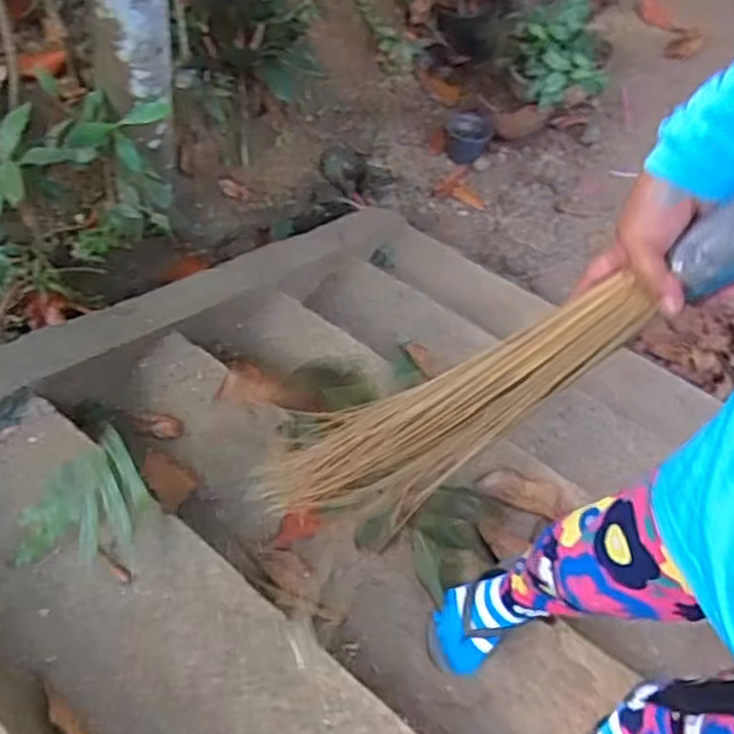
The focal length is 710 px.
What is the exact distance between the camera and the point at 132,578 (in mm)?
984

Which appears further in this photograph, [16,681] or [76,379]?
[76,379]

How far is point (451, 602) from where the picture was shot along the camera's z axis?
111.1 cm

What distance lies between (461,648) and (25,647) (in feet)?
2.06

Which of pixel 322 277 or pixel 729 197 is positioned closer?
pixel 729 197

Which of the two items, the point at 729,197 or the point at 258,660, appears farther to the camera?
the point at 258,660

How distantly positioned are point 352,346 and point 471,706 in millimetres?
782

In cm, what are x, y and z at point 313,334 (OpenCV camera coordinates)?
(-12.6, -7.3, 158.6)

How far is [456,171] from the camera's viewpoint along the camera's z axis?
248.2 centimetres

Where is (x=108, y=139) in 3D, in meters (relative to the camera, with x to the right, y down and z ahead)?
(-0.536, -0.468, 1.425)

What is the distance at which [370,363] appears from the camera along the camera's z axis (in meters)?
1.58

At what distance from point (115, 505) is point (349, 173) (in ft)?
5.36

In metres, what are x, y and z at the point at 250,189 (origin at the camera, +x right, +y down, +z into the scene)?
(-0.363, -0.545, 2.153)

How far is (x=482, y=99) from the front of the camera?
277.6 centimetres

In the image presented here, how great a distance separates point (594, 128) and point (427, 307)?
3.940 ft

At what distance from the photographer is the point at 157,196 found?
162.8 centimetres

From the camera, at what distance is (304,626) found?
960mm

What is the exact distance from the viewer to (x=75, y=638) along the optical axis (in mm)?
936

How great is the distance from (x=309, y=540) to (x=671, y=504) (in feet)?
2.19

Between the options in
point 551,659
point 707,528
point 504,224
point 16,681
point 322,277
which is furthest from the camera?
point 504,224

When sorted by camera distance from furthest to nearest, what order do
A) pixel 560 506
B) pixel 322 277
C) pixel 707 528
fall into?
pixel 322 277, pixel 560 506, pixel 707 528

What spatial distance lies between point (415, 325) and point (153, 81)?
846mm

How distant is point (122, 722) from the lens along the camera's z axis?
89.2 centimetres
